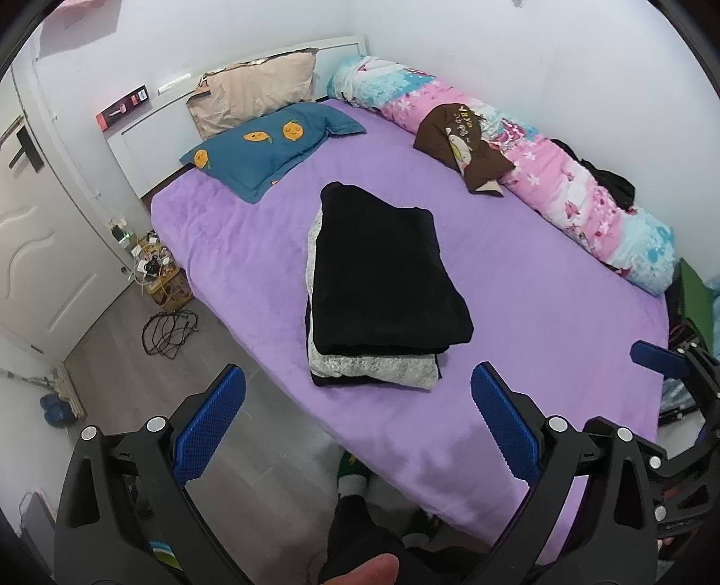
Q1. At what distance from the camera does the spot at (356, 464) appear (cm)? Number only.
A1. 85.7

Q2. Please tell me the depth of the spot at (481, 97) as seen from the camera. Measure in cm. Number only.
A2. 104.8

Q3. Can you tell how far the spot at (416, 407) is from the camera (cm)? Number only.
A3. 57.1

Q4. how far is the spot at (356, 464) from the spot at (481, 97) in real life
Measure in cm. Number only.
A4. 175.7

